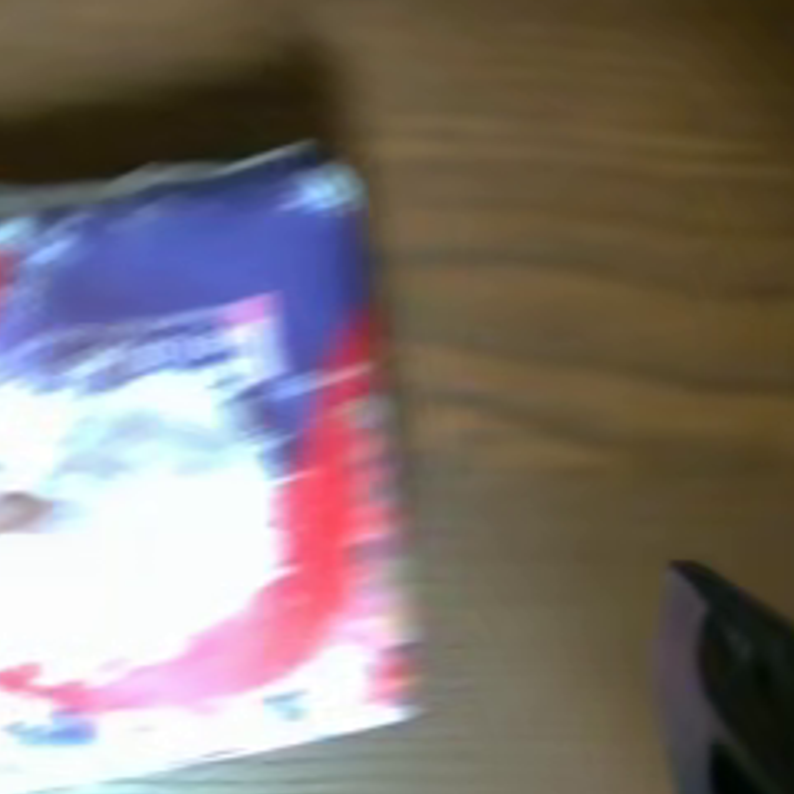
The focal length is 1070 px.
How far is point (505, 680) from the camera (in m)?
0.284
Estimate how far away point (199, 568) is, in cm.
21.2
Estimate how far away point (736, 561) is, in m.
0.288
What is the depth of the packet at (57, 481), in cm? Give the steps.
Actual size ≈ 12.1 cm
Endpoints: (21, 190), (95, 778)
Apparent size = √((95 - 21)² + (778 - 190)²) = 593 px
Distance = focal length × actual size / apparent size = 1070 × 12.1 / 593 = 21.8 cm
